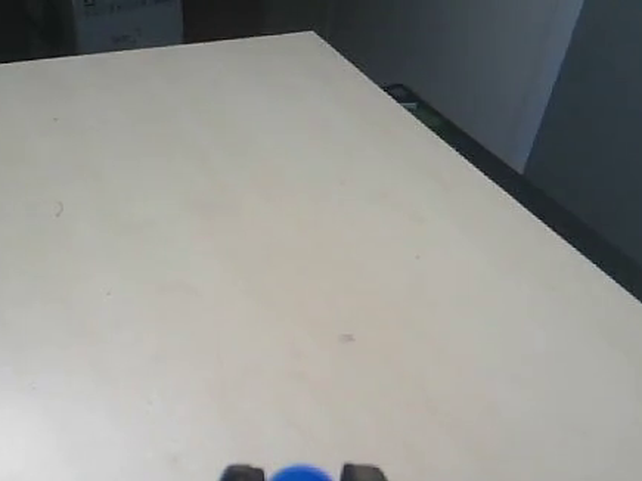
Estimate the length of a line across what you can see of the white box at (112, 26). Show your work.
Physical span ≈ 19.4 cm
Opposite edges: (74, 26), (182, 26)
Span in the image = 182 - 74 = 108 px
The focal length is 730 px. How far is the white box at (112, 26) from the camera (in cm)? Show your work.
Depth = focal length × physical span / span in the image = 730 × 19.4 / 108 = 131.1 cm
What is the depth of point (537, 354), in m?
0.426
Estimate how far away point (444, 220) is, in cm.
51.8
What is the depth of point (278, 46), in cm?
70.4
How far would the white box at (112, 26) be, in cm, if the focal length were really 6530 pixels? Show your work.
Depth = focal length × physical span / span in the image = 6530 × 19.4 / 108 = 1173.0 cm
